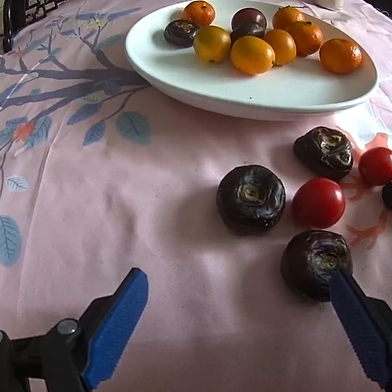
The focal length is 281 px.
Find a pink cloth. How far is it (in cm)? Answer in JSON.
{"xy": [56, 190], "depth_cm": 16.5}
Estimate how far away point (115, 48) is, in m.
0.274
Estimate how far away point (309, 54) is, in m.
0.288
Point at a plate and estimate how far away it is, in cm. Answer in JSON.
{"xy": [284, 89], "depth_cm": 24.1}
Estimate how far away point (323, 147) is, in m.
0.186
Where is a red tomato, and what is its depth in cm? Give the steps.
Position in the image: (318, 203)
Opposite edges: (291, 203), (345, 203)
Size in the image = 345 − 291 = 54 px
Actual size ≈ 3.2 cm
Distance from the camera = focal length × actual size ÷ size in the image = 281 × 3.2 ÷ 54 = 16.7 cm
